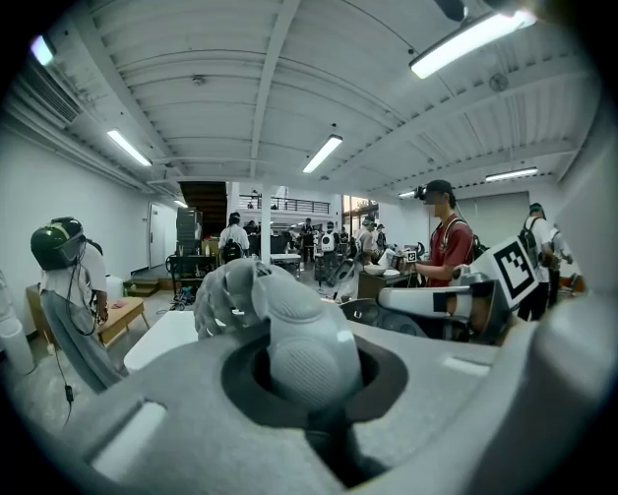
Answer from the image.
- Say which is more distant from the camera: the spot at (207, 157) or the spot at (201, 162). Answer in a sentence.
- Seen from the camera, of the spot at (207, 157) and the spot at (201, 162) the further one is the spot at (201, 162).
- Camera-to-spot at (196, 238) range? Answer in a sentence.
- The estimated depth of the spot at (196, 238) from the camera is 3.18 metres.
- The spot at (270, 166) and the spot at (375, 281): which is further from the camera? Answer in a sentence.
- Comparing the spot at (270, 166) with the spot at (375, 281), the object at greater depth is the spot at (270, 166).
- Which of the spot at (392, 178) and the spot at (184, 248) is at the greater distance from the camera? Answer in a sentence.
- Looking at the spot at (392, 178) and the spot at (184, 248), the one further back is the spot at (392, 178).
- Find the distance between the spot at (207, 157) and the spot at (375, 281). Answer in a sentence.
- As the crow flies, the spot at (207, 157) to the spot at (375, 281) is 3.47 metres.
